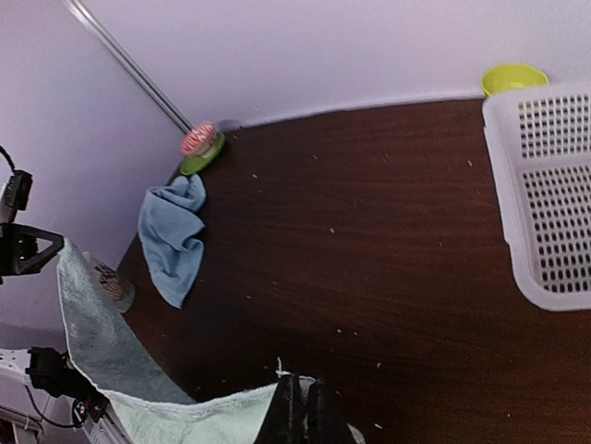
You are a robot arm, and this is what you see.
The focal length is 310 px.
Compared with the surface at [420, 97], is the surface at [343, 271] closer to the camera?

yes

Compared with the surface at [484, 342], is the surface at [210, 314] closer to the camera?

no

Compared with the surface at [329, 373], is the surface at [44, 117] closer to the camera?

no

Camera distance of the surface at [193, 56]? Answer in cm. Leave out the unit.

67.5

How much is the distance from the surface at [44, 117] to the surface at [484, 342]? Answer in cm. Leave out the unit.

97.3

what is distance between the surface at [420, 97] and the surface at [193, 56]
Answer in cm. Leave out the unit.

54.1

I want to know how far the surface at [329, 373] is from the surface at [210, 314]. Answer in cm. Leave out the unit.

23.0

